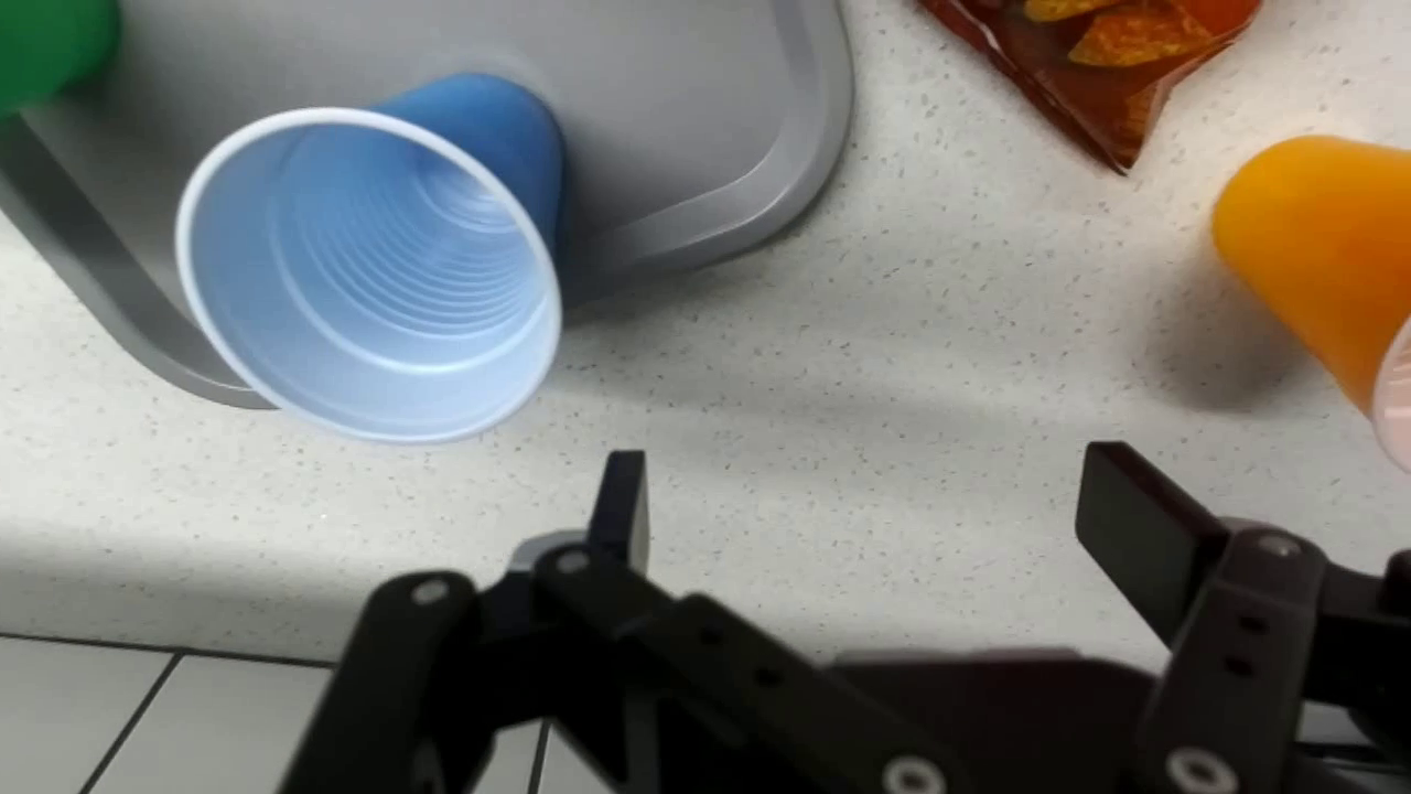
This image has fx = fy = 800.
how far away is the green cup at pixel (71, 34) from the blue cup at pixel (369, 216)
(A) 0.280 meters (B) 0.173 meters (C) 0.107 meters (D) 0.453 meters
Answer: C
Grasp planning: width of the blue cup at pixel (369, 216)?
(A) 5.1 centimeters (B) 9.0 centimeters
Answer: B
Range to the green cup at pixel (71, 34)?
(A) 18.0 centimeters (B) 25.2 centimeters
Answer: B
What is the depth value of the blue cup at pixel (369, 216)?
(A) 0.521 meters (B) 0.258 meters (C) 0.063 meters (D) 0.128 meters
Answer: B
